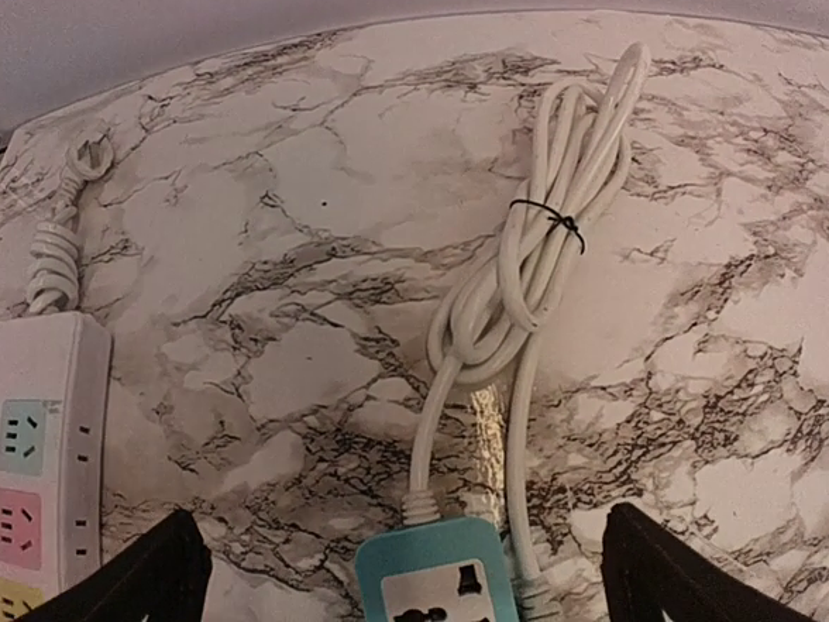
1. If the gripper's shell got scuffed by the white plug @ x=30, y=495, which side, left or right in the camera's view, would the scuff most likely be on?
left
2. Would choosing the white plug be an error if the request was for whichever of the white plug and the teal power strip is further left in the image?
no
